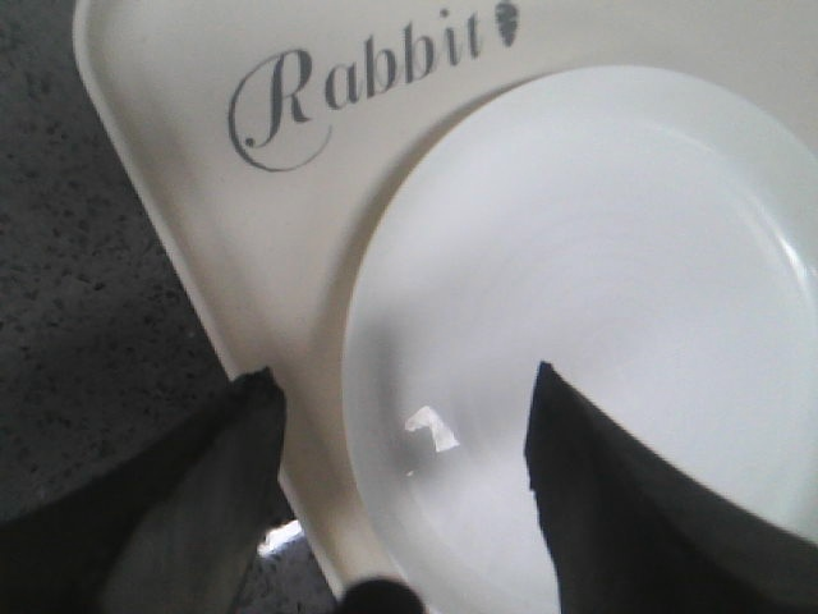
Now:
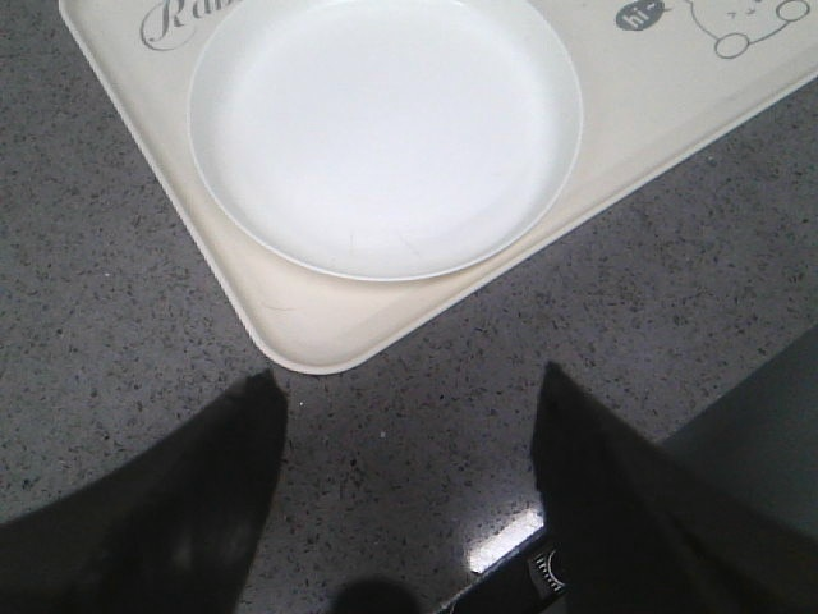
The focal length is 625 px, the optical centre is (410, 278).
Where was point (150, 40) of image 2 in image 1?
[246, 142]
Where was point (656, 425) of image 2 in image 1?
out of view
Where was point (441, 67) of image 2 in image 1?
[703, 276]
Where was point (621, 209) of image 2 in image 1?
out of view
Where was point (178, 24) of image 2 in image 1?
[298, 117]
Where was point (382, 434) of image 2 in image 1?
out of view
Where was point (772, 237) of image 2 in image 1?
out of view
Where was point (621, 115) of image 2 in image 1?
out of view
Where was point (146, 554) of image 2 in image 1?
on the gripper
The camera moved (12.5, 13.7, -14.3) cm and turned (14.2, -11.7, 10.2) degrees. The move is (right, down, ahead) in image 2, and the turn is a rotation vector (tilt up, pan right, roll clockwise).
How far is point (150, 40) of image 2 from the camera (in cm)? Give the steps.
In image 1: (246, 142)
Lens distortion: small
Without the rotation = (246, 142) rotated by (-14.2, 11.7, -10.2) degrees = (372, 319)
Parallax in y = 319 - 40 = 279 px
Pixels from centre = 319 - 278 = 41 px
Depth = (focal length * move down - pixels from centre * move ahead) / parallax = (625 * 13.7 - 41 * (-14.3)) / 279 = (8562.5 - (-586.3)) / 279 = 9148.8 / 279 = 32.8 cm
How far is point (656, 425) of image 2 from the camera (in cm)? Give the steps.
In image 1: out of view, so can't triangulate
Estimated depth ≈ 26.3 cm
